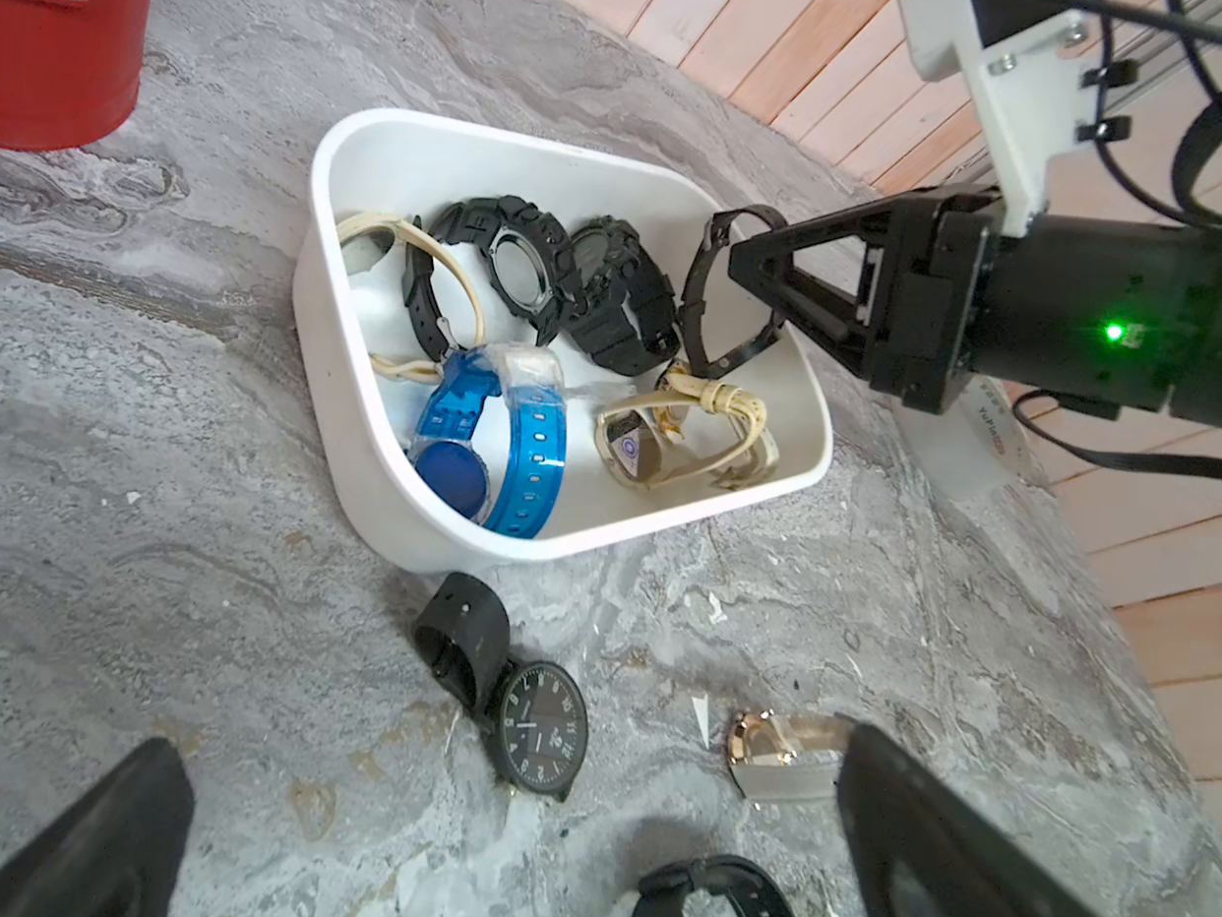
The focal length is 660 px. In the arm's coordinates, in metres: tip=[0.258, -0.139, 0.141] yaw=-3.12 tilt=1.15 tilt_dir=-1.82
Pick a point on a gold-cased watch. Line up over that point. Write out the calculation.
Gold-cased watch: pixel (683, 435)
Where the gripper would land: (272, 816)
Gap right in the image ≈ 0.156 m
Gap up in the image ≈ 0.149 m
Image right, in the arm's axes = (cos(yaw), sin(yaw)) = (cos(-3.12), sin(-3.12)) = (-1.000, -0.022)
Image up, in the arm's axes = (-sin(yaw), cos(yaw)) = (0.022, -1.000)
Move = gap right × image right + gap up × image up = 0.156 × (-1.000, -0.022) + 0.149 × (0.022, -1.000) = (-0.153, -0.152) m
Goal = tip + move = (0.258, -0.139) + (-0.153, -0.152) = (0.105, -0.291) m
Distance to move = √((-0.153)² + (-0.152)²) = 0.216 m
Lined up before moving (within 0.02 m)? 0.216 ≥ 0.02, so no
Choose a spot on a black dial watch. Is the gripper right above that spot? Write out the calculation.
Black dial watch: pixel (536, 727)
Where the gripper would land: (272, 816)
Gap right in the image ≈ 0.084 m
Gap up in the image ≈ 0.026 m
Image right, in the arm's axes = (cos(yaw), sin(yaw)) = (cos(-3.12), sin(-3.12)) = (-1.000, -0.022)
Image up, in the arm's axes = (-sin(yaw), cos(yaw)) = (0.022, -1.000)
Move = gap right × image right + gap up × image up = 0.084 × (-1.000, -0.022) + 0.026 × (0.022, -1.000) = (-0.083, -0.028) m
Goal = tip + move = (0.258, -0.139) + (-0.083, -0.028) = (0.175, -0.167) m
Distance to move = √((-0.083)² + (-0.028)²) = 0.088 m
Lined up (within 0.02 m)? 0.088 ≥ 0.02, so no
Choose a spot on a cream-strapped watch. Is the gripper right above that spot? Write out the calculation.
Cream-strapped watch: pixel (420, 237)
Where the gripper would land: (272, 816)
Gap right in the image ≈ 0.010 m
Gap up in the image ≈ 0.181 m
Image right, in the arm's axes = (cos(yaw), sin(yaw)) = (cos(-3.12), sin(-3.12)) = (-1.000, -0.022)
Image up, in the arm's axes = (-sin(yaw), cos(yaw)) = (0.022, -1.000)
Move = gap right × image right + gap up × image up = 0.010 × (-1.000, -0.022) + 0.181 × (0.022, -1.000) = (-0.006, -0.181) m
Goal = tip + move = (0.258, -0.139) + (-0.006, -0.181) = (0.252, -0.320) m
Distance to move = √((-0.006)² + (-0.181)²) = 0.181 m
Lined up (within 0.02 m)? 0.181 ≥ 0.02, so no
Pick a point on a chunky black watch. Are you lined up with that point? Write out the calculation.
Chunky black watch: pixel (515, 274)
Where the gripper would land: (272, 816)
Gap right in the image ≈ 0.062 m
Gap up in the image ≈ 0.201 m
Image right, in the arm's axes = (cos(yaw), sin(yaw)) = (cos(-3.12), sin(-3.12)) = (-1.000, -0.022)
Image up, in the arm's axes = (-sin(yaw), cos(yaw)) = (0.022, -1.000)
Move = gap right × image right + gap up × image up = 0.062 × (-1.000, -0.022) + 0.201 × (0.022, -1.000) = (-0.058, -0.202) m
Goal = tip + move = (0.258, -0.139) + (-0.058, -0.202) = (0.200, -0.341) m
Distance to move = √((-0.058)² + (-0.202)²) = 0.210 m
Lined up (within 0.02 m)? 0.210 ≥ 0.02, so no
